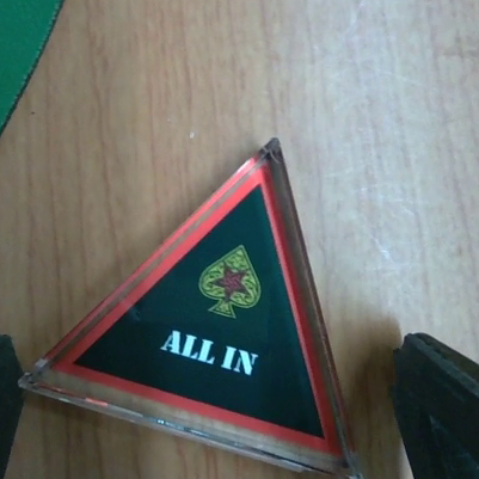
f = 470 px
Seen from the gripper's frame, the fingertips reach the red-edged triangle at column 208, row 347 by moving 0.1 centimeters right, 0.3 centimeters up and 0.2 centimeters forward.
